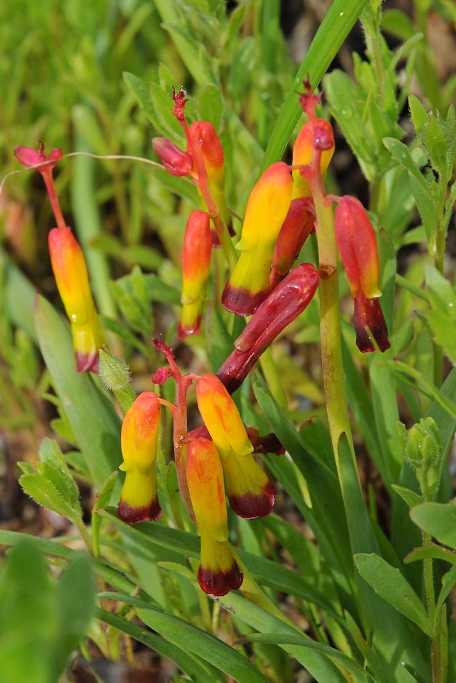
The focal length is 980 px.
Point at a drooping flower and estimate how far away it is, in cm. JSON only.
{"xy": [69, 267], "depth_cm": 19.4}
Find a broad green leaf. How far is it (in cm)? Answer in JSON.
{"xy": [78, 396], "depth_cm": 20.7}
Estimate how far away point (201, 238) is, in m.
0.17
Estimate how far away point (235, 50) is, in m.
0.25
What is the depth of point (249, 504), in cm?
16.5
